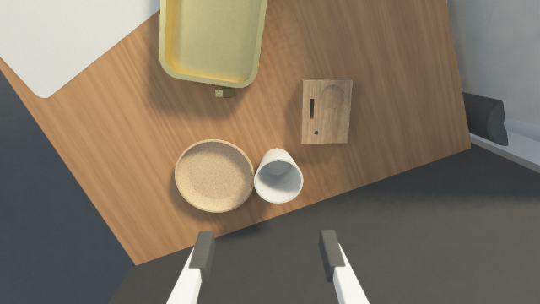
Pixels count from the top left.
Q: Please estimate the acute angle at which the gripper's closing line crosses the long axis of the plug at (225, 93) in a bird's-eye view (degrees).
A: Around 0°.
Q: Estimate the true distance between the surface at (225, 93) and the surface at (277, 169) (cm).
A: Around 16 cm.
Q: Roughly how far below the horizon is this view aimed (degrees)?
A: Around 70°.
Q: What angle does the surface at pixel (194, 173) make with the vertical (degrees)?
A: Around 90°.
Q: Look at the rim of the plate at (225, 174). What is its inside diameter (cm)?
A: Around 13 cm.
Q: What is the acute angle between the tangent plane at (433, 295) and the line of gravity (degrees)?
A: Around 0°.
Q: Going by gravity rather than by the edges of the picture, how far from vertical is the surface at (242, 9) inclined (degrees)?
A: Around 90°.
